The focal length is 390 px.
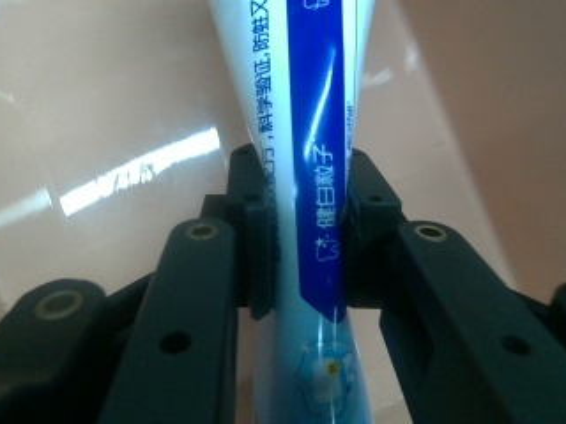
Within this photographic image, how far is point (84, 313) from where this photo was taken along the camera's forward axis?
59mm

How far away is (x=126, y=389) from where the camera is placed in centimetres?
4.6

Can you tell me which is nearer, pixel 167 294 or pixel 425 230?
pixel 167 294

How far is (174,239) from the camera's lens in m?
0.076

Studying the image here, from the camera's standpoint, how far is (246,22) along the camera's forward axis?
84 millimetres

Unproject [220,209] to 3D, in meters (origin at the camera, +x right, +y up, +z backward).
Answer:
(-0.015, 0.001, -0.091)

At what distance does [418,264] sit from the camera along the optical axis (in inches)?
2.79

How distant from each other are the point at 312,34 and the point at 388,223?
0.044 metres

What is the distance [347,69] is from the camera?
0.276ft

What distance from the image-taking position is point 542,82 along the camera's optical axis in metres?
0.126

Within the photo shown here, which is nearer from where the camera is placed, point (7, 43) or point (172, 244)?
point (172, 244)

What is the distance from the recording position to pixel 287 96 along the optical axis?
0.084 meters

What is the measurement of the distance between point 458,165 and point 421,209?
0.024m

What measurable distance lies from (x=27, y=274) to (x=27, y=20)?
0.098 meters

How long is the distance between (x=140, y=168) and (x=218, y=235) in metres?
0.089

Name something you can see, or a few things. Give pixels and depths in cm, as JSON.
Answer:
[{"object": "white-and-blue toothpaste tube", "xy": [310, 177], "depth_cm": 8.6}]

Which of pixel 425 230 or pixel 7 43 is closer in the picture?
pixel 425 230

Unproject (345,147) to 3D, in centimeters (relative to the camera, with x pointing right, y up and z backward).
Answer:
(1.4, 1.4, -8.7)
